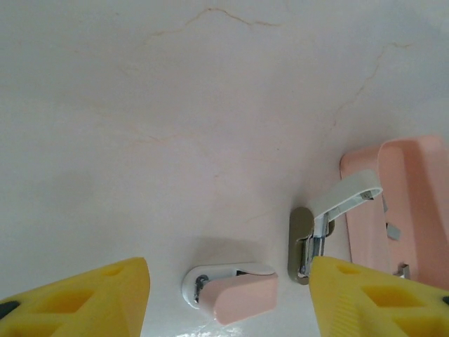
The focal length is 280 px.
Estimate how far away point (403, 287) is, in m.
0.068
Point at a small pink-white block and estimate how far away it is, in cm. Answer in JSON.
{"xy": [235, 293], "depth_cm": 16.3}
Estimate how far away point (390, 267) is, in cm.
23.2
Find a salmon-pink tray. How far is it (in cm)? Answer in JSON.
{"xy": [421, 169], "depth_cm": 31.5}
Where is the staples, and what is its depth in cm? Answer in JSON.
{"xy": [393, 230], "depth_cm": 30.1}
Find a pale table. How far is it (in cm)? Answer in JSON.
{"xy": [176, 119], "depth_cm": 19.4}
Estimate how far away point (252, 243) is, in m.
0.219
